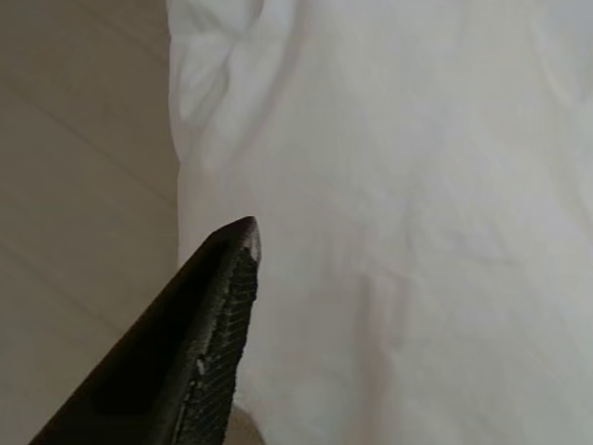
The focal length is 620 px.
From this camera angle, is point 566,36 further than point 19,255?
No

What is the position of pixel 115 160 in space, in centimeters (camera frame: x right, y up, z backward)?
(-26.1, 9.0, -98.7)

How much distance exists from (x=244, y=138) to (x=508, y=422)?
0.688ft

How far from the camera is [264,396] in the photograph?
354 millimetres

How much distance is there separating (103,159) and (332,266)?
0.74 metres

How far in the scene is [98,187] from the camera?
0.96 meters

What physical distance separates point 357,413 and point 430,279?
0.08 m

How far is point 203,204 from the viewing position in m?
0.37

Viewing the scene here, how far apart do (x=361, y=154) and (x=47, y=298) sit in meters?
0.68

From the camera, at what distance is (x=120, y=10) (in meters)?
1.13

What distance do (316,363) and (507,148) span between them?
0.15 m

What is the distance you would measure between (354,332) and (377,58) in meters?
0.14

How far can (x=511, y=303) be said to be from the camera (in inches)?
11.64

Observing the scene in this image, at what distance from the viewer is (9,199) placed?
0.95m

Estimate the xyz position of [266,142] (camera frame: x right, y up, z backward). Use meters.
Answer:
(-0.014, 0.043, -0.345)

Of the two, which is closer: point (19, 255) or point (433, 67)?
point (433, 67)

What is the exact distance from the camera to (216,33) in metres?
0.40

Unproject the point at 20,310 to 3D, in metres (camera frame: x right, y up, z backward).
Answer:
(-0.354, -0.117, -0.873)

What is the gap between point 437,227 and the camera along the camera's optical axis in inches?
11.83

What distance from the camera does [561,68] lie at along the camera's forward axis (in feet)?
1.08

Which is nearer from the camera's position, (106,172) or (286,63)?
(286,63)
